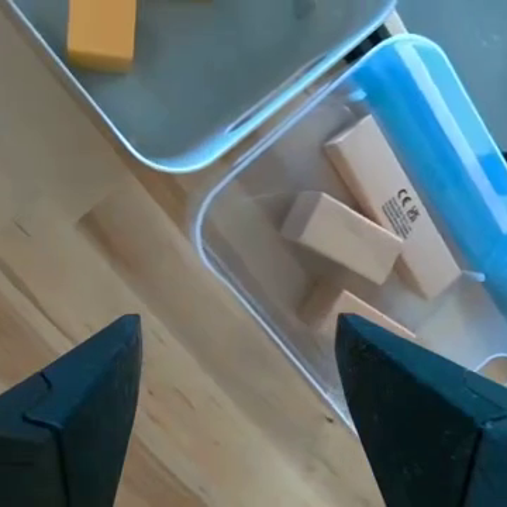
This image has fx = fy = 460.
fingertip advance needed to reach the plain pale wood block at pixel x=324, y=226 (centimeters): 14
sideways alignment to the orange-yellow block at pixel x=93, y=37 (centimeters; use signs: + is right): -6
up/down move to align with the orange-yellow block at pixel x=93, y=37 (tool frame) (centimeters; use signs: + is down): -8
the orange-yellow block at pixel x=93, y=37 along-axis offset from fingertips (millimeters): 137
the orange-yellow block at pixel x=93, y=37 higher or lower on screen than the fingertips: higher
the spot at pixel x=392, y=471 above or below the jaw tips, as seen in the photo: below
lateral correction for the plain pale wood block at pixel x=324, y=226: right
